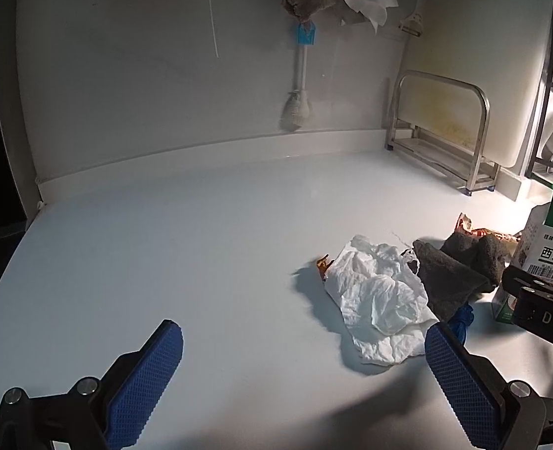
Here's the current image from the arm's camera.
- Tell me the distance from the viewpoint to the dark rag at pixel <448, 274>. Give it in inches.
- 8.0 inches.
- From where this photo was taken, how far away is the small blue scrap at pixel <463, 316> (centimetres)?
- 18.5 centimetres.
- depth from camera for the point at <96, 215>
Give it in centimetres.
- 37.5 centimetres.
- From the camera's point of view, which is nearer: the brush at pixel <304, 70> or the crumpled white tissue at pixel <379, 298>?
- The crumpled white tissue.
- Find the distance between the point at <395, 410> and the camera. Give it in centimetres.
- 15.2 centimetres.
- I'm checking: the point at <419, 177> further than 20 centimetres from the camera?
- Yes.
